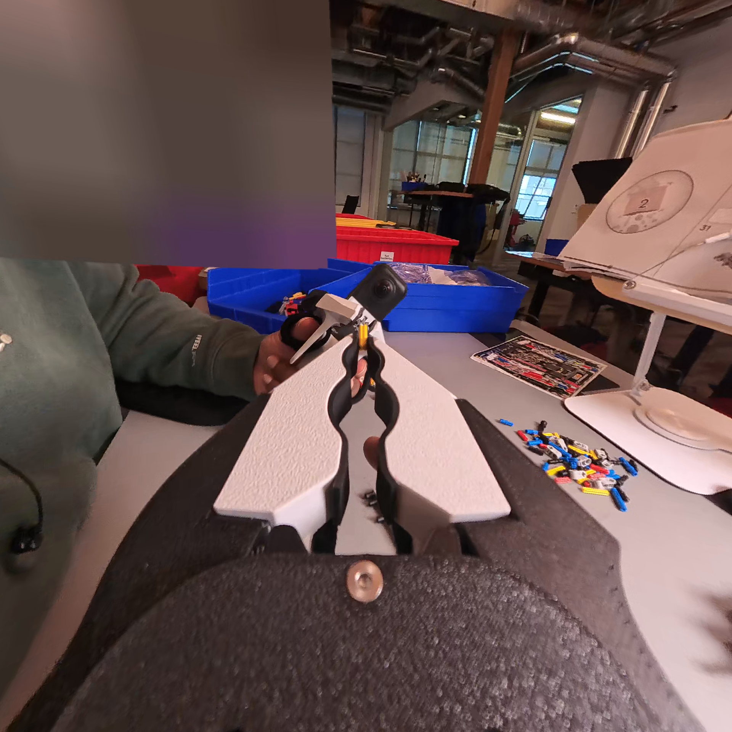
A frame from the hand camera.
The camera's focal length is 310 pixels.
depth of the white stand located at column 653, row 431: 38.7 cm
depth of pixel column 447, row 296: 59.4 cm
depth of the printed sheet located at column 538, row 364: 54.5 cm
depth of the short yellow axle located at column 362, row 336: 13.7 cm
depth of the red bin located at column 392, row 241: 86.9 cm
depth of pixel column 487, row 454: 7.6 cm
